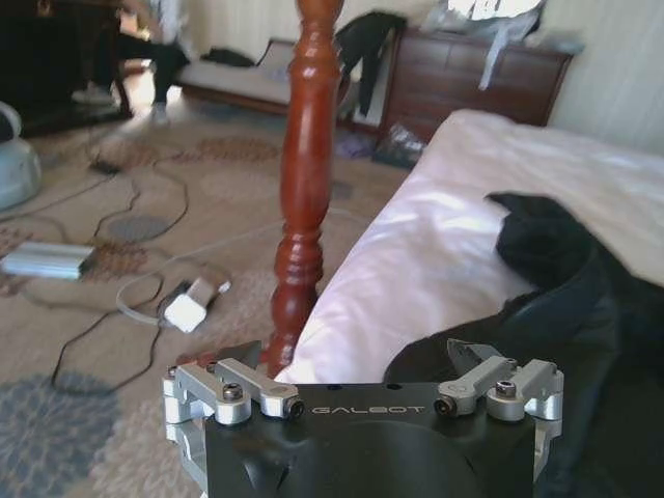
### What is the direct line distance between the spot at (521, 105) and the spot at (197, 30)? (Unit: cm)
About 294.1cm

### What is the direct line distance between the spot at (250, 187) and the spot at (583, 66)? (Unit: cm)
About 261.0cm

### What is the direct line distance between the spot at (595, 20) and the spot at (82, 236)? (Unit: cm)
About 347.5cm

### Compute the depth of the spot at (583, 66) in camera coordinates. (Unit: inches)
About 117.7in

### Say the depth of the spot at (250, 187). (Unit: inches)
About 90.7in

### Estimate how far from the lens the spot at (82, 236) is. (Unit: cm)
About 164.3cm

